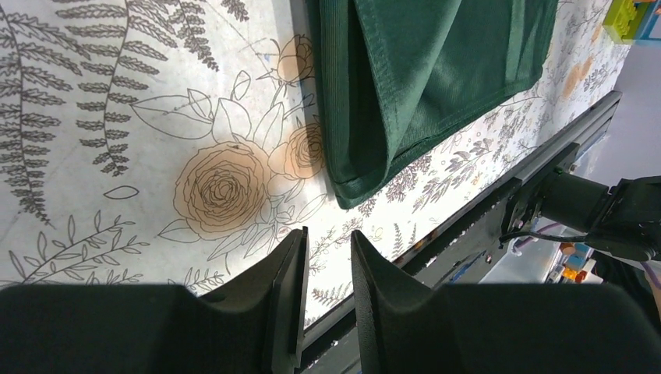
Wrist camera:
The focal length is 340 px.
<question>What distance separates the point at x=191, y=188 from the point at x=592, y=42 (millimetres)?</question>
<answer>They're about 445 millimetres apart.</answer>
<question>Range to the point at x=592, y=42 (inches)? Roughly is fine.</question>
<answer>The point at x=592, y=42 sits about 14 inches away.</answer>
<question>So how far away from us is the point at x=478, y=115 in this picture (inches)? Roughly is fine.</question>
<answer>9 inches or so.</answer>
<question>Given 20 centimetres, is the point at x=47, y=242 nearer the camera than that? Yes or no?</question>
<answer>yes</answer>
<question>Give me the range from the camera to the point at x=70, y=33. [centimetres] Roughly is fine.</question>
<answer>Around 8 centimetres.</answer>
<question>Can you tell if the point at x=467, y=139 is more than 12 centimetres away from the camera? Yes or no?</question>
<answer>yes</answer>
